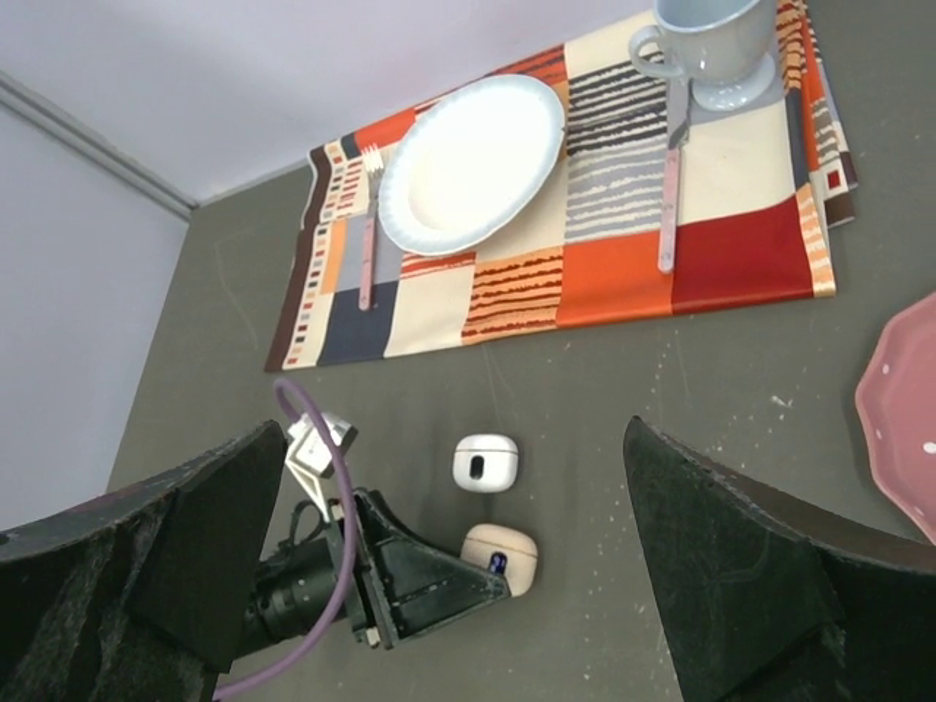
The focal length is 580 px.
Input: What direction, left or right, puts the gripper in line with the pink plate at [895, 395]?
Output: right
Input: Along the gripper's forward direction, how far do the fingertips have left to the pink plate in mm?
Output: 115
